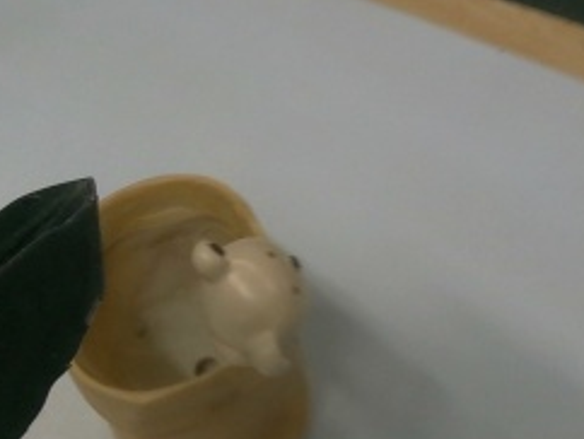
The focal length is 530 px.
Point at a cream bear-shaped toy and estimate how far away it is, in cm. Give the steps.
Position in the image: (249, 290)
Edge pixels: (244, 240), (256, 367)
Span in the image = √((256 - 244)² + (367 - 240)²) = 128 px
Actual span ≈ 3.0 cm
Depth = focal length × actual span / span in the image = 530 × 3.0 / 128 = 12.4 cm
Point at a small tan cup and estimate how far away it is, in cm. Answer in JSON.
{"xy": [187, 406], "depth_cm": 13.6}
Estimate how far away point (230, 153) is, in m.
0.298
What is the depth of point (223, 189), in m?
0.175
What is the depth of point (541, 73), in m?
0.337
